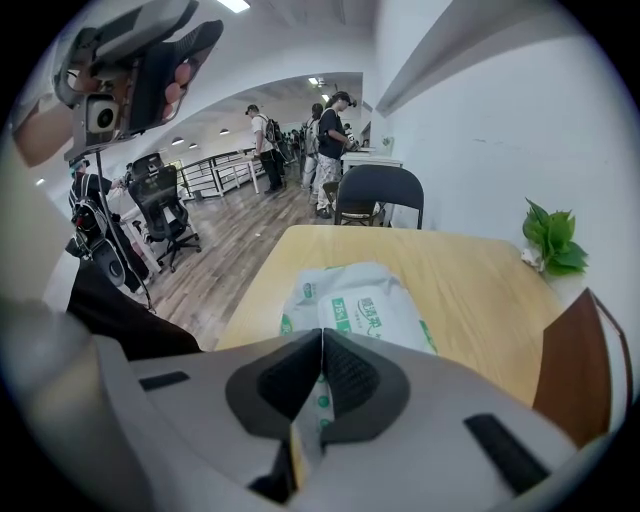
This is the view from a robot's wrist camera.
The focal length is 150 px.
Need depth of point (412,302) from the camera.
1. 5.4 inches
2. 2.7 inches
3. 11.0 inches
1

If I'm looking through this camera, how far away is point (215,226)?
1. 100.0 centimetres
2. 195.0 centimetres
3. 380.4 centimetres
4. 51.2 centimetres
2

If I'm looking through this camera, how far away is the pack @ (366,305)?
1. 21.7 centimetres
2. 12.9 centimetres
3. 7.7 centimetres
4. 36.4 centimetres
2

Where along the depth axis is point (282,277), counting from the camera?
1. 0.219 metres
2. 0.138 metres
1

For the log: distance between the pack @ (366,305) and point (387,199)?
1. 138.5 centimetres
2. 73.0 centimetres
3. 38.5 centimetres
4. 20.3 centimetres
2

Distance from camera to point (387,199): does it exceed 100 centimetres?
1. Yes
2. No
2

